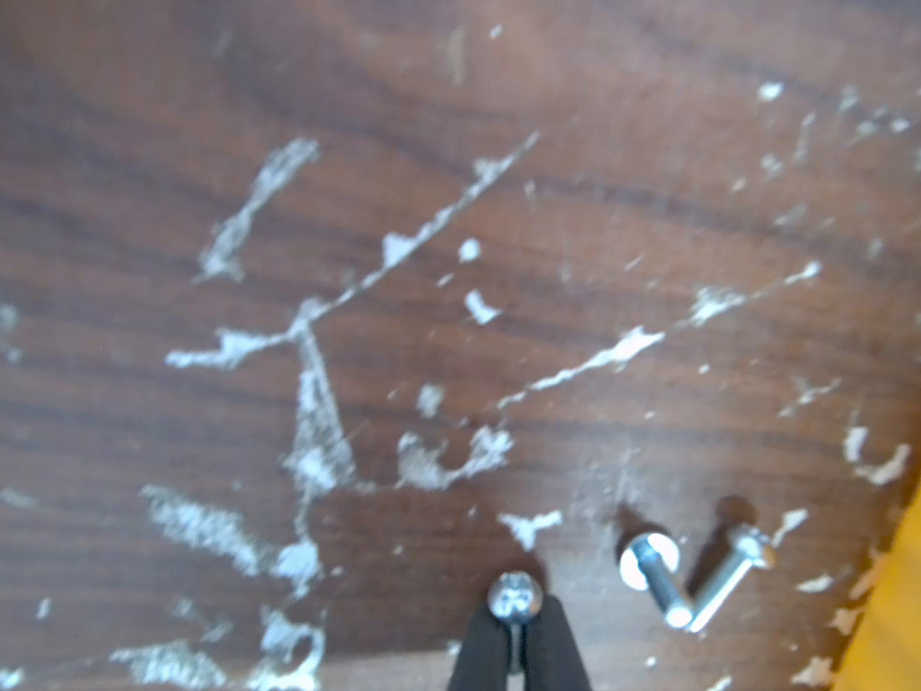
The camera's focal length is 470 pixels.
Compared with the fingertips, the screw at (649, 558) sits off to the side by 0.029 meters right.
